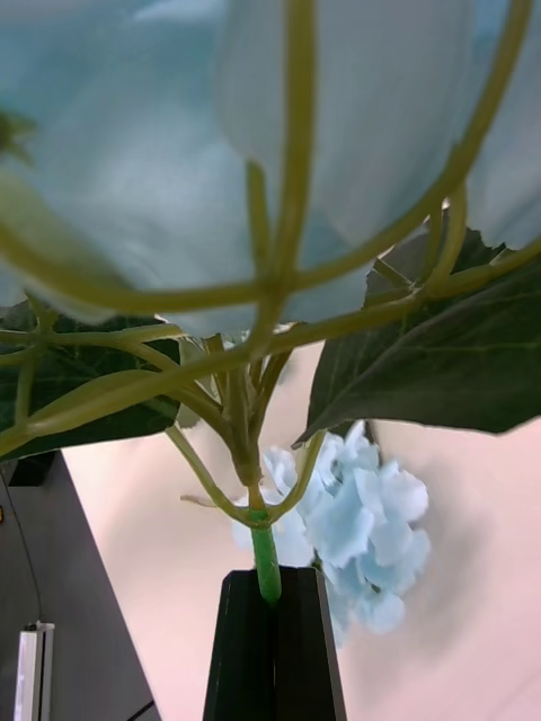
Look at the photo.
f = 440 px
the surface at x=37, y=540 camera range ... 2.383 m
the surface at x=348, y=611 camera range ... 0.307 m
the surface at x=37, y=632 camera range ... 2.069 m
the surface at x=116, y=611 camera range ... 1.774 m
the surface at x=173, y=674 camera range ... 0.474 m
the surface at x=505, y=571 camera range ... 0.288 m
